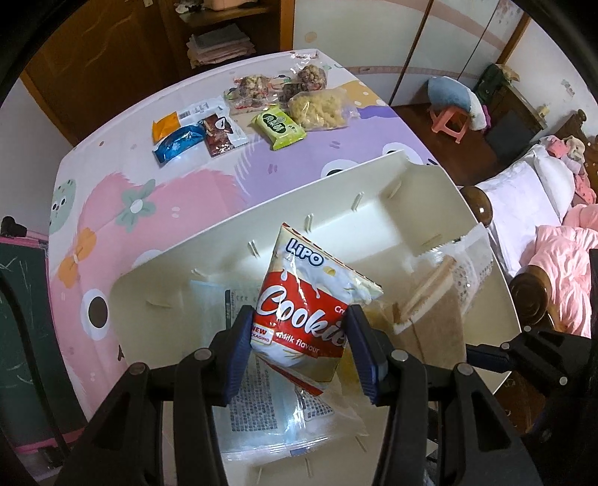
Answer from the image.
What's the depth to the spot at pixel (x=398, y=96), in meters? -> around 1.152 m
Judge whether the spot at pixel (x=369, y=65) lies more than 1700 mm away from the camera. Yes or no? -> no
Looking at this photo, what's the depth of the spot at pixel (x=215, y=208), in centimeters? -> around 25.1 cm
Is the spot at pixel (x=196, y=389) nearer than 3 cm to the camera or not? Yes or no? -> no
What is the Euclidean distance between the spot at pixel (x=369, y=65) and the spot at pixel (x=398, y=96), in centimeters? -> around 43.8 cm
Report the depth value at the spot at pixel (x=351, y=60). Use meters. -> around 0.781 m
